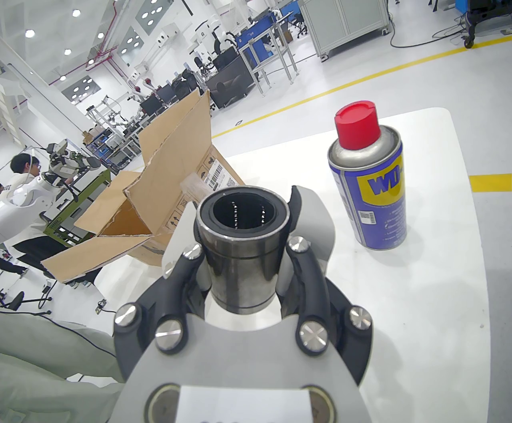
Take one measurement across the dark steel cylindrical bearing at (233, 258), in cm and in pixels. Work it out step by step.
Actual size ~ 7.7 cm
Opposite edges: (221, 306), (252, 186)
Size in pixels = sqrt((252 - 221)**2 + (306 - 186)**2) = 124 px
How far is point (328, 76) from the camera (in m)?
2.404
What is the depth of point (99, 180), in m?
1.709
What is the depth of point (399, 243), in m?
0.242
